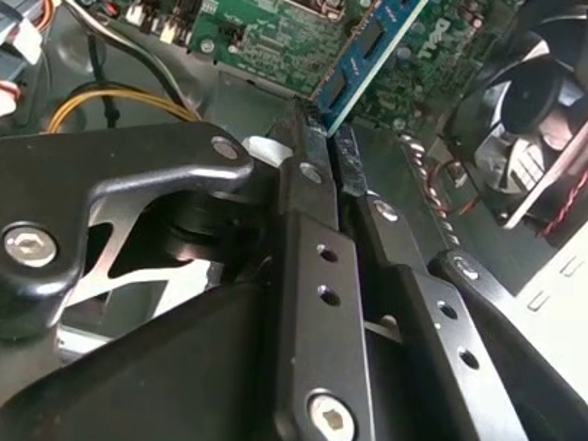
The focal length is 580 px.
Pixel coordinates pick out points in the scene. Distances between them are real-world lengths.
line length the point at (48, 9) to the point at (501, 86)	24 cm.
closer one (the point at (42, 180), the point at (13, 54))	The point at (42, 180).
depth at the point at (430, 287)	10 cm.
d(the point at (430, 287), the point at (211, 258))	4 cm.
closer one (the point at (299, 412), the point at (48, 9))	The point at (299, 412).
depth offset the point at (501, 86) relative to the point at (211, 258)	17 cm.
